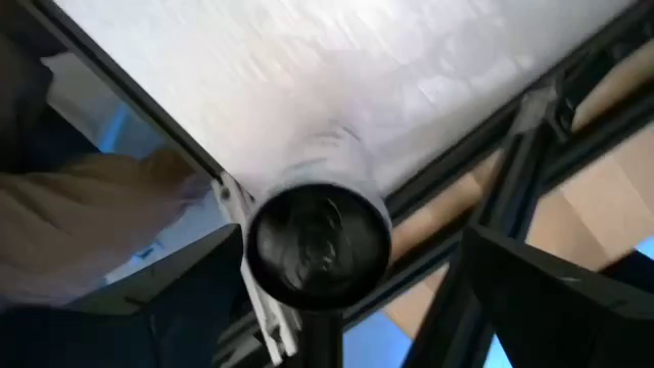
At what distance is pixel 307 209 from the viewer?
12.0 centimetres

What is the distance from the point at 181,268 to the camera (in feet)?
0.23

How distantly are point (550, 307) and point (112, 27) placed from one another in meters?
0.31

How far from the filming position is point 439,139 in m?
0.27

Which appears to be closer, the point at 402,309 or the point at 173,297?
the point at 173,297

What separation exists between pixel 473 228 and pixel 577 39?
22.5 cm

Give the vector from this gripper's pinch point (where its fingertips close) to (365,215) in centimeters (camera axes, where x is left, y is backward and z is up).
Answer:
(-0.3, -1.2, 0.7)

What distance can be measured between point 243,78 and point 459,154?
0.18 m

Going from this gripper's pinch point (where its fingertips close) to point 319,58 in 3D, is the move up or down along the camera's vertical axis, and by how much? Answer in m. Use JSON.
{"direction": "up", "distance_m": 0.113}

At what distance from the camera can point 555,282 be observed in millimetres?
69

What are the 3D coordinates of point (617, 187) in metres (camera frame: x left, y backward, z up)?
(-0.239, -0.269, -0.002)

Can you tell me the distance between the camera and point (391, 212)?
280mm

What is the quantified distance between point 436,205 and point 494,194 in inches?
4.15

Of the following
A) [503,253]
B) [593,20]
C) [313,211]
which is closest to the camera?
[503,253]

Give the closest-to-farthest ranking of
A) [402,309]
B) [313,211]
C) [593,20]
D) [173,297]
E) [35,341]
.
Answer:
[35,341]
[173,297]
[313,211]
[593,20]
[402,309]

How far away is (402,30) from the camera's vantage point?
240mm

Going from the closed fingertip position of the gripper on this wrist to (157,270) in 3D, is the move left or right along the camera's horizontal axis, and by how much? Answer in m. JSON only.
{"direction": "left", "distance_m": 0.047}

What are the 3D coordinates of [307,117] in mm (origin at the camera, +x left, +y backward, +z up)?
(16, -265, 54)

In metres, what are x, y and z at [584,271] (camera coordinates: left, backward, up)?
(-0.057, -0.072, -0.019)

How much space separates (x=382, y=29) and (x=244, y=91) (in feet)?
0.38

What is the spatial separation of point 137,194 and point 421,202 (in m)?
0.33

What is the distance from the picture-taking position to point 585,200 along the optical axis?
27.5 centimetres

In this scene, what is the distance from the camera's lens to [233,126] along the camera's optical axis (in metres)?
0.27

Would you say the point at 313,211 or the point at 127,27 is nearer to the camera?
the point at 313,211

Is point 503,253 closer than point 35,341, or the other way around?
point 35,341

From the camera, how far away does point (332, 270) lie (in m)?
0.12

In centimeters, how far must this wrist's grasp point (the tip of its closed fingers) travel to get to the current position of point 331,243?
1.6
